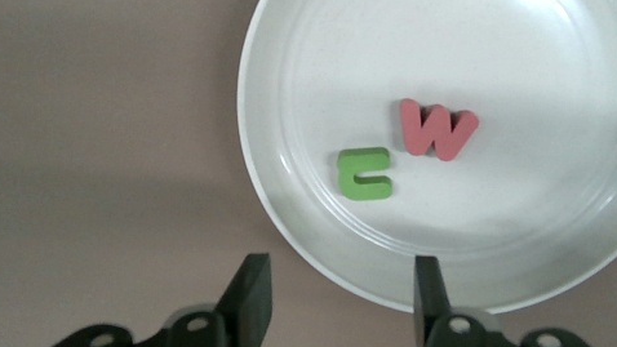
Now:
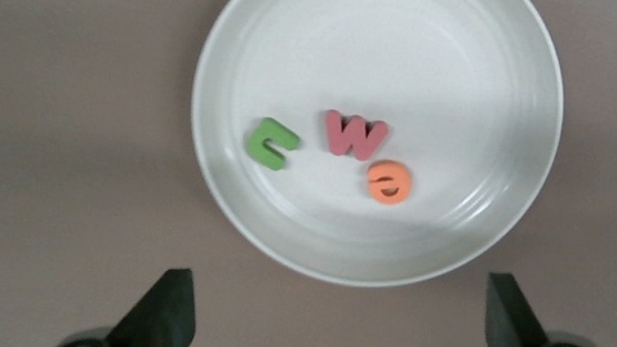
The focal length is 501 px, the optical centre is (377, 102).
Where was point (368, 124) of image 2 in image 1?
[453, 115]
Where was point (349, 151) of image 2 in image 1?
[430, 150]
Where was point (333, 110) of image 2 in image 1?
[409, 99]
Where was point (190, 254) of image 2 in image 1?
hidden
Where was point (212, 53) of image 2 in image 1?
[259, 30]
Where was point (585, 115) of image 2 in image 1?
out of view
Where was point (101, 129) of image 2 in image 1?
[123, 134]
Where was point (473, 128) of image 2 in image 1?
[581, 115]
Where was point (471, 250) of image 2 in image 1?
[584, 268]
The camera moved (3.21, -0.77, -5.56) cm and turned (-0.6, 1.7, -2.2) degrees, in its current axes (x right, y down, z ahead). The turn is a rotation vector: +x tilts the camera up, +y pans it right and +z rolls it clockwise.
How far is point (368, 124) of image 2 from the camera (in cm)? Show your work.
Match in image 1: (453, 115)
Lens distortion: small
With the camera's turn undone = (453, 115) rotated by (0.6, -1.7, 2.2) degrees = (437, 112)
Parallax in x = 437 - 368 = 69 px
Pixels from centre = 437 - 377 = 60 px
Depth = (focal length · move right - pixels from centre · move ahead) / parallax = (501 · 3.21 - 60 · (-5.56)) / 69 = (1608.21 - (-333.6)) / 69 = 1941.81 / 69 = 28.1 cm
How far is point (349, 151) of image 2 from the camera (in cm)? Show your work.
Match in image 1: (430, 150)
Lens distortion: small
With the camera's turn undone = (430, 150) rotated by (0.6, -1.7, 2.2) degrees = (413, 146)
Parallax in x = 413 - 349 = 64 px
Pixels from centre = 413 - 377 = 36 px
Depth = (focal length · move right - pixels from centre · move ahead) / parallax = (501 · 3.21 - 36 · (-5.56)) / 64 = (1608.21 - (-200.16)) / 64 = 1808.37 / 64 = 28.3 cm
